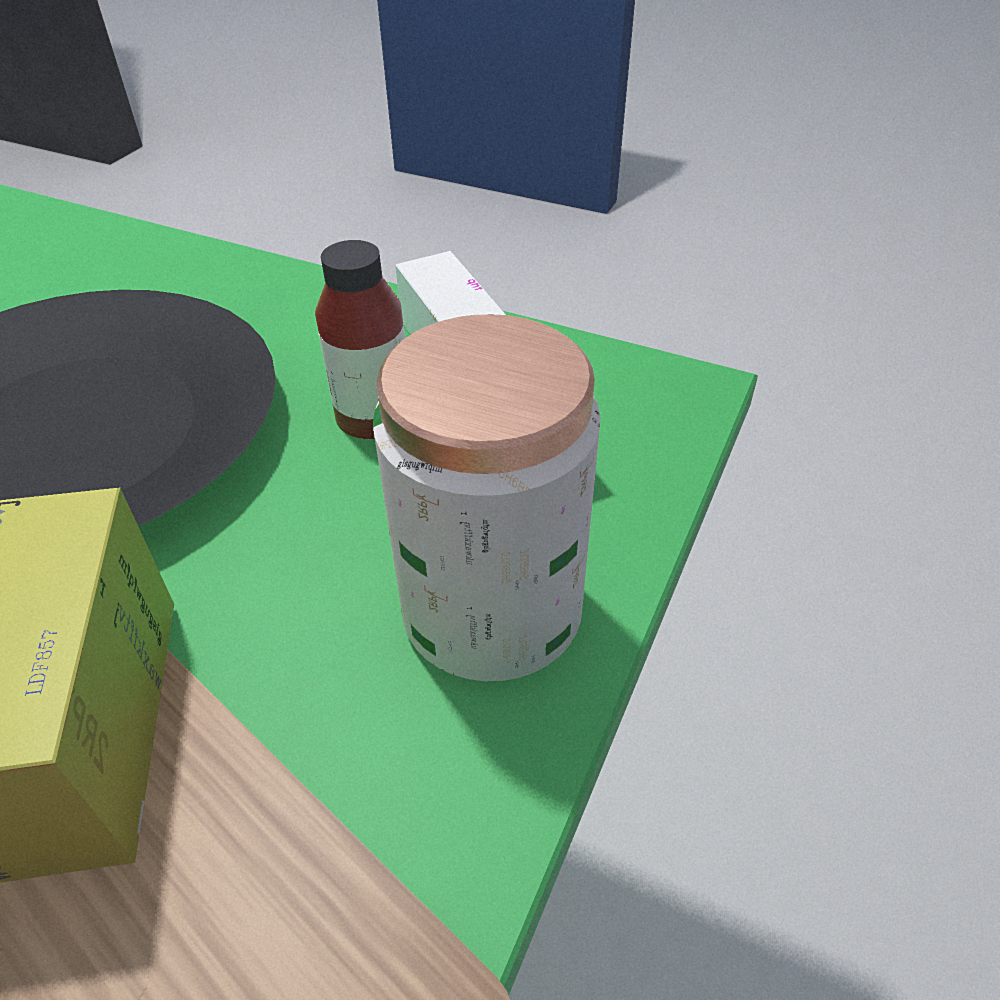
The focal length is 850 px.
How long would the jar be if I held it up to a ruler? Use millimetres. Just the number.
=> 155
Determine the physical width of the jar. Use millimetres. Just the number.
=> 80
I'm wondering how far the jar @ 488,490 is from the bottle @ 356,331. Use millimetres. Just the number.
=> 188
